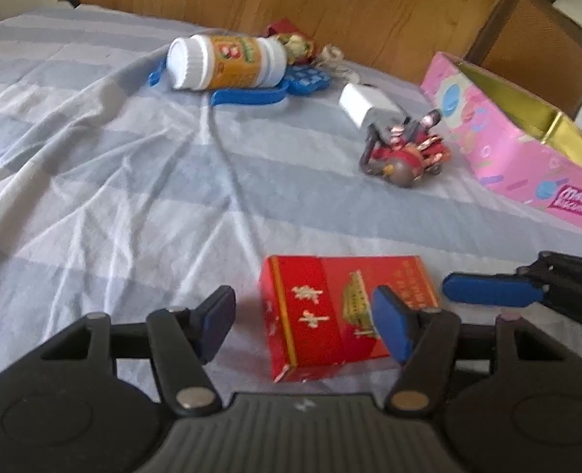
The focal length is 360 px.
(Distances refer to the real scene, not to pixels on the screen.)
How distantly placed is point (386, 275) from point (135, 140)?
0.603 feet

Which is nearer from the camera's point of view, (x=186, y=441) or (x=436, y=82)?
(x=186, y=441)

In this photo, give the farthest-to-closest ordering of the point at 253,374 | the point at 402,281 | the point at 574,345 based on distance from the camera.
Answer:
1. the point at 574,345
2. the point at 402,281
3. the point at 253,374

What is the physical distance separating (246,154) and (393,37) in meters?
0.431

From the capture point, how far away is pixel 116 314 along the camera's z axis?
0.146m

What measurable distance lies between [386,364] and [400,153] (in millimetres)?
168

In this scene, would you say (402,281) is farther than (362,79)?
No

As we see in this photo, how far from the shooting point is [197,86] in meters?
0.286

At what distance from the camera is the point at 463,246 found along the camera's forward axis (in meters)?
0.248

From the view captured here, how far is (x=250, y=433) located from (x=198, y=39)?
0.996 ft

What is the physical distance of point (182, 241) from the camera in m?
0.184

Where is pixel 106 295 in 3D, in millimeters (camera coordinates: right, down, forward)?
(-84, 28, 150)

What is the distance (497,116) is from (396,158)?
15.0cm

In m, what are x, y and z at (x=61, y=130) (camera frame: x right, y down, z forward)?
(-0.160, -0.070, 0.207)

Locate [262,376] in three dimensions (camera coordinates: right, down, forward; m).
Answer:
(-0.012, 0.060, 0.148)

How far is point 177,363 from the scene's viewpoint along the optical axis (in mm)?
74

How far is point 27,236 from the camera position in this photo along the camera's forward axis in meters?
0.154

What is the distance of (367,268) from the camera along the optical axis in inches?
6.96

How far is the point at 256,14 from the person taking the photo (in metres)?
0.478

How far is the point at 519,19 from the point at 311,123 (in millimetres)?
498

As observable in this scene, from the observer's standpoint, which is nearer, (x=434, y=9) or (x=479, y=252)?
(x=479, y=252)

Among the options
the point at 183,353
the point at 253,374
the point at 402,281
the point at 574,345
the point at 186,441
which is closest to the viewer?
the point at 186,441

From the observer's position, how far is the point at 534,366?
6.3cm
